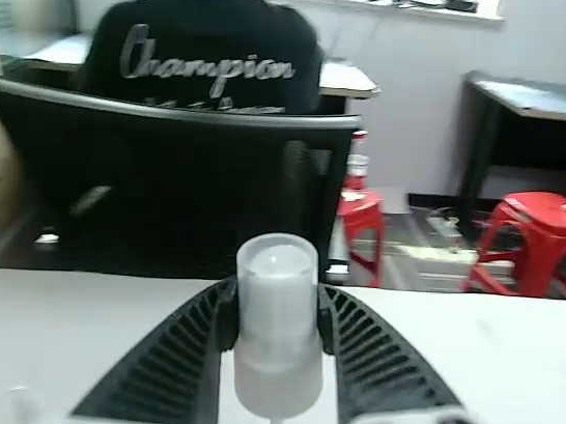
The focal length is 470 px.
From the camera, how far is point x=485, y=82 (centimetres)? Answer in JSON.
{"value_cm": 196.2}
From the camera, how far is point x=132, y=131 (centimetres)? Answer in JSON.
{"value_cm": 57.5}
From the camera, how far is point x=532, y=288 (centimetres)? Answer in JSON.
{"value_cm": 150.3}
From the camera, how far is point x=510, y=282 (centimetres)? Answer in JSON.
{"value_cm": 162.5}
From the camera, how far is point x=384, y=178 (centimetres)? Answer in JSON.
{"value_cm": 225.6}
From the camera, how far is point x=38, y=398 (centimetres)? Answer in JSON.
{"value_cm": 41.7}
